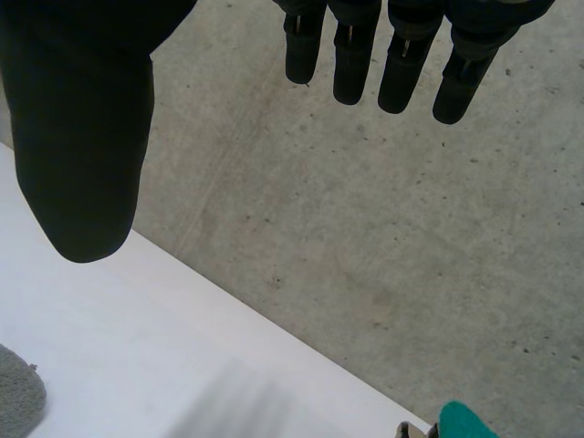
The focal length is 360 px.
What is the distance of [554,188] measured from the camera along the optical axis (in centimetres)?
59.2

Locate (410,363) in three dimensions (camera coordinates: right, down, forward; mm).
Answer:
(226, 275, 665)

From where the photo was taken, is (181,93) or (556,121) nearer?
(556,121)

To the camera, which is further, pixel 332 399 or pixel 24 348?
pixel 332 399

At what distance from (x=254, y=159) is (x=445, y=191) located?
14.01 inches

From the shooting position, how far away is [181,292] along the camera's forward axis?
2.064 ft

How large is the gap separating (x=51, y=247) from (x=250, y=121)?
15.65 inches

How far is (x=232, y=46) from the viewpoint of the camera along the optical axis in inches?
27.16

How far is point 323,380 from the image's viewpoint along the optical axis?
606mm

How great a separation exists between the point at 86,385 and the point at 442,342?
56.7 centimetres

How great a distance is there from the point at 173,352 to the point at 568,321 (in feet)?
2.09

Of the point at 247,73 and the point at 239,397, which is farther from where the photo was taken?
the point at 247,73

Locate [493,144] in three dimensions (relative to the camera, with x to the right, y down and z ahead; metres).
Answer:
(0.348, -0.122, 0.607)

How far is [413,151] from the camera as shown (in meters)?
0.64

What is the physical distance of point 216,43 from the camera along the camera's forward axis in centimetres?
69.6

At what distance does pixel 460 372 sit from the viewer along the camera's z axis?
2.124 feet

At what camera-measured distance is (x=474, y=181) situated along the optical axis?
2.028 ft
